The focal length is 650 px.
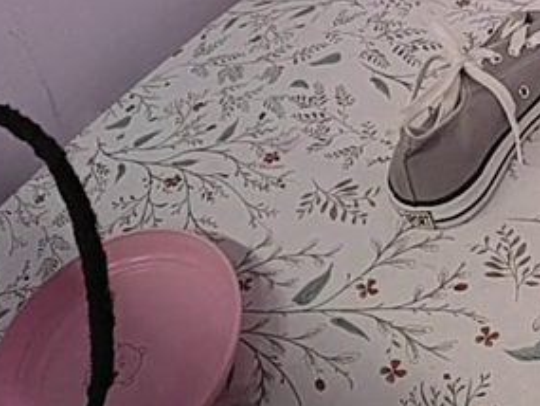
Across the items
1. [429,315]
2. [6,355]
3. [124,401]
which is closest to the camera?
[429,315]

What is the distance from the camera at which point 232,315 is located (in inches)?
15.05

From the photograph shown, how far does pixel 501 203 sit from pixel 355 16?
315 mm

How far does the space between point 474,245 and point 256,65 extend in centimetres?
33.5

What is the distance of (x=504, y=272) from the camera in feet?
1.168

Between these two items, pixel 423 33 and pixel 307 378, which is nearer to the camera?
pixel 307 378

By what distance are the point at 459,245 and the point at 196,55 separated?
42.4 cm

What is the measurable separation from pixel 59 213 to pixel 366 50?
1.057ft

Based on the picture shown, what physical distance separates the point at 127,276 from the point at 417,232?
21.1 cm

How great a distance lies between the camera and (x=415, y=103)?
40.1 centimetres

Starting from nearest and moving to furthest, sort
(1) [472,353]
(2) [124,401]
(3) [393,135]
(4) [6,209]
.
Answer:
(1) [472,353] → (2) [124,401] → (3) [393,135] → (4) [6,209]

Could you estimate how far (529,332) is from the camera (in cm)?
32.3

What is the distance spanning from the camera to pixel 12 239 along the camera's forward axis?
58.4cm

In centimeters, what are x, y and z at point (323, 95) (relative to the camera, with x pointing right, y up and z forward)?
(4.6, 9.3, 55.4)

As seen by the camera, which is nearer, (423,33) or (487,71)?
(487,71)

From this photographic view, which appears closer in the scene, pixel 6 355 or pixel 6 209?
pixel 6 355

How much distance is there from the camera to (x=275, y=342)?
0.385 m

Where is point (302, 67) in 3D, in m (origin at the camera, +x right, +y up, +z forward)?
(0.030, 0.128, 0.603)

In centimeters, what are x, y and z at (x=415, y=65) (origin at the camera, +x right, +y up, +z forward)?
(12.4, 11.8, 53.5)

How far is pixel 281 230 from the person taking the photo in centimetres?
45.3

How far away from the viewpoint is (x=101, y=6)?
2.412ft

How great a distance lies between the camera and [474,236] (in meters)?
0.384

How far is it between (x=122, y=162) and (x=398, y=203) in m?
0.289
